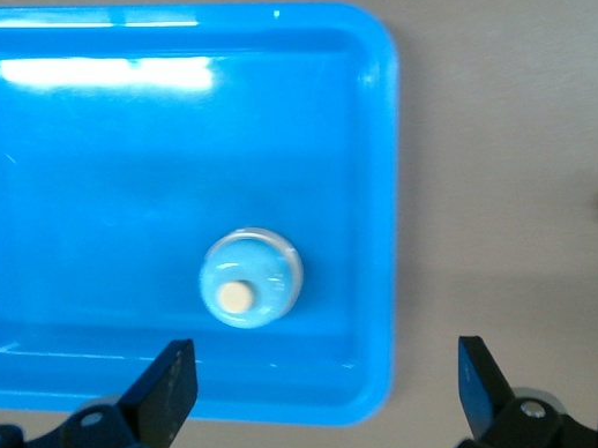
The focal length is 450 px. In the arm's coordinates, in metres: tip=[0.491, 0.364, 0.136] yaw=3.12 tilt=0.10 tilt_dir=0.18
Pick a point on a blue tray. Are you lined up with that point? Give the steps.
Blue tray: pixel (151, 129)
Spot straight below the gripper: (356, 248)
Offset right in the picture ≈ -0.136 m
Offset up in the picture ≈ 0.077 m
Picture right, in the arm's axes = (cos(yaw), sin(yaw)) = (cos(3.12), sin(3.12)) = (-1.000, 0.022)
Picture up, in the arm's axes = (-sin(yaw), cos(yaw)) = (-0.022, -1.000)
Move = offset right × picture right + offset up × picture up = -0.136 × (-1.000, 0.022) + 0.077 × (-0.022, -1.000) = (0.134, -0.080) m
Target = tip + move = (0.491, 0.364) + (0.134, -0.080) = (0.625, 0.284) m
Distance to move = √(0.134² + (-0.080)²) = 0.156 m
Lined up (within 0.02 m)? 0.156 ≥ 0.02, so no
